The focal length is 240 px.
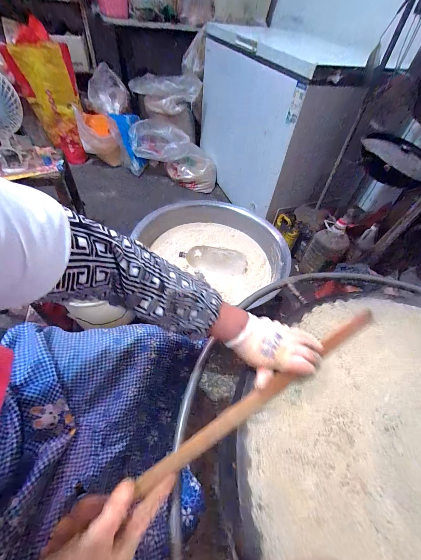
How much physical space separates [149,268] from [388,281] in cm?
59.4

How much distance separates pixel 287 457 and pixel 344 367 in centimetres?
18.3

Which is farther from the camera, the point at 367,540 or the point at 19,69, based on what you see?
the point at 19,69

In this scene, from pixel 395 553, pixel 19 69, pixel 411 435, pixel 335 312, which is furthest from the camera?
pixel 19 69

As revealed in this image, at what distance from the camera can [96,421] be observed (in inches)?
15.75

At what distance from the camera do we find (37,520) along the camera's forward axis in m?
0.306

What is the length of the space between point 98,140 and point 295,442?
1977 mm

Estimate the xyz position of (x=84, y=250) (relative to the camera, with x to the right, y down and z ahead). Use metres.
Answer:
(-0.129, -0.030, 0.246)

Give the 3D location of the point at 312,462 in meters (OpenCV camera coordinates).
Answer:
(0.144, 0.258, 0.341)

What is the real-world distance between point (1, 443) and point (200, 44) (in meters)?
1.747

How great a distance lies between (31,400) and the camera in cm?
37.6

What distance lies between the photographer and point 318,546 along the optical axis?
28.8cm

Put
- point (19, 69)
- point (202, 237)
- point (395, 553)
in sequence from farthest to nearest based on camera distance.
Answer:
1. point (19, 69)
2. point (202, 237)
3. point (395, 553)

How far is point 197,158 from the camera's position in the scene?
1627 millimetres

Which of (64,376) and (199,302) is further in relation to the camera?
(64,376)

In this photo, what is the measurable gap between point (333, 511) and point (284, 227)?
1108mm

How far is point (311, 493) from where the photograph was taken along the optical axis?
319 millimetres

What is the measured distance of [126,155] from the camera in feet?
5.463

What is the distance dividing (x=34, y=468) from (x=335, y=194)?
1391 millimetres

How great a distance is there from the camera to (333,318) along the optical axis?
0.499 meters

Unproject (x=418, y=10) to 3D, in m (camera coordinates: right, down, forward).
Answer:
(0.598, -0.778, 0.695)

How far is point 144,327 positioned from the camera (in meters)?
0.501
